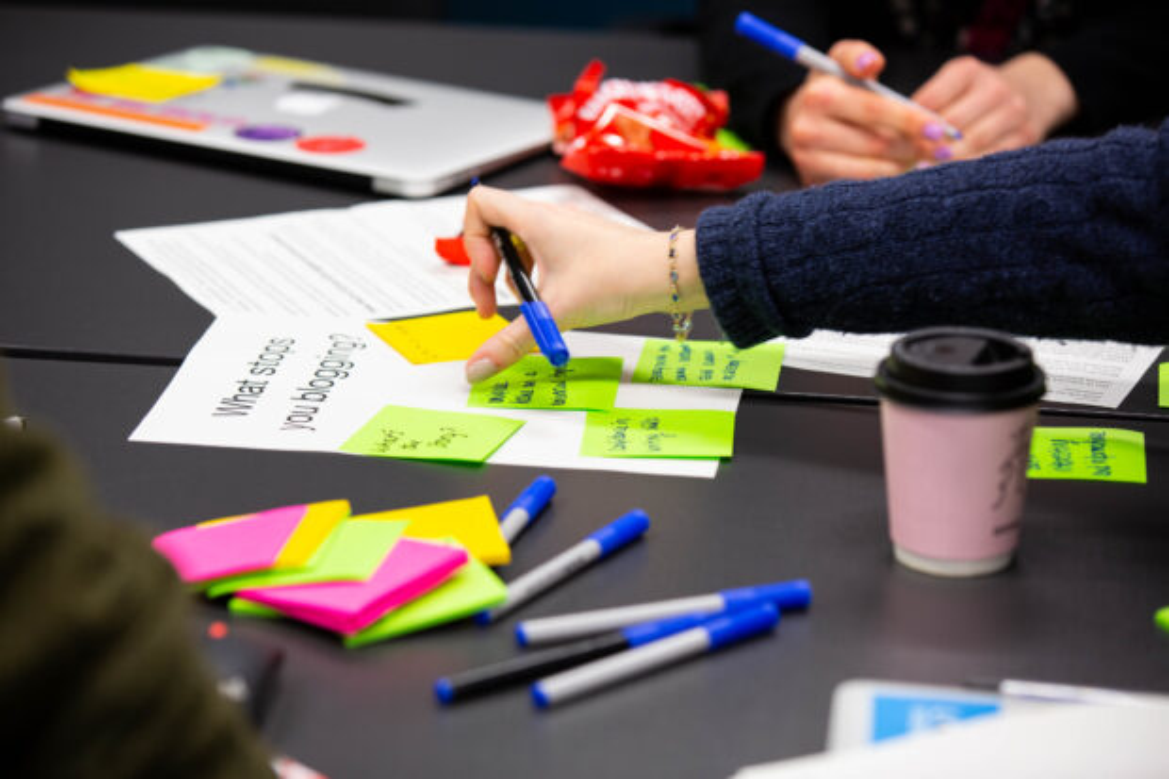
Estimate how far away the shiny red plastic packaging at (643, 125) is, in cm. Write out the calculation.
Edge pixels: (548, 109), (764, 164)
True size ≈ 13.7 cm
Apparent size = √((764 − 548)² + (164 − 109)²) = 223 px
Focal length ≈ 2800 px
Depth = focal length × true size ÷ apparent size = 2800 × 13.7 ÷ 223 = 172.0 cm
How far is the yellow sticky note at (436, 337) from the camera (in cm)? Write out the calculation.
Edge pixels: (380, 339), (507, 323)
True size ≈ 6.7 cm
Apparent size = √((507 − 380)² + (339 − 323)²) = 128 px
Depth = focal length × true size ÷ apparent size = 2800 × 6.7 ÷ 128 = 146.6 cm
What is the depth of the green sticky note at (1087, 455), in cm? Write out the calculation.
Edge pixels: (1030, 451), (1146, 456)
True size ≈ 5.4 cm
Apparent size = √((1146 − 1030)² + (456 − 451)²) = 116 px
Depth = focal length × true size ÷ apparent size = 2800 × 5.4 ÷ 116 = 130.3 cm
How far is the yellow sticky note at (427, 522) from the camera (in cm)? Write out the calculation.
Edge pixels: (368, 513), (506, 564)
True size ≈ 6.3 cm
Apparent size = √((506 − 368)² + (564 − 513)²) = 147 px
Depth = focal length × true size ÷ apparent size = 2800 × 6.3 ÷ 147 = 120.0 cm
